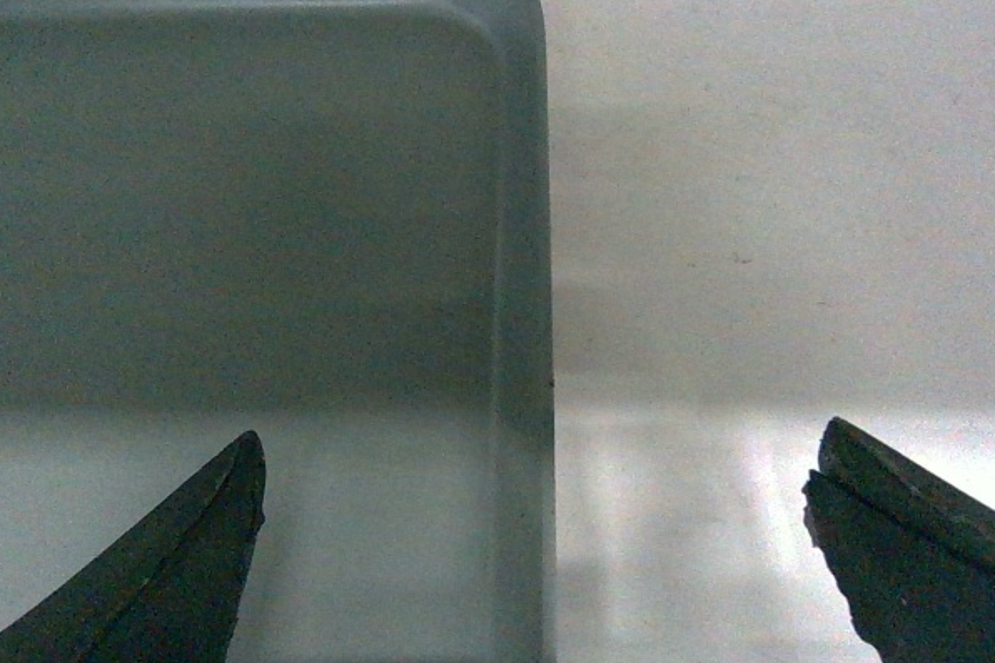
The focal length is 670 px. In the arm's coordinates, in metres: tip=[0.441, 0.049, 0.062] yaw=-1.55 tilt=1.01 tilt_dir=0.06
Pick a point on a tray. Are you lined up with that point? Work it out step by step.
Tray: at (226, 182)
Going straight down, the gripper lands at: (529, 469)
Offset right in the picture ~ -0.067 m
Offset up in the picture ~ 0.065 m
Picture right, in the arm's axes = (cos(yaw), sin(yaw)) = (cos(-1.55), sin(-1.55)) = (0.021, -1.000)
Picture up, in the arm's axes = (-sin(yaw), cos(yaw)) = (1.000, 0.021)
Move = offset right * picture right + offset up * picture up = -0.067 * (0.021, -1.000) + 0.065 * (1.000, 0.021) = (0.064, 0.068) m
Goal = tip + move = (0.441, 0.049) + (0.064, 0.068) = (0.505, 0.117) m
Distance to move = sqrt(0.064**2 + 0.068**2) = 0.093 m
Lined up (within 0.02 m)? 0.093 >= 0.02, so no
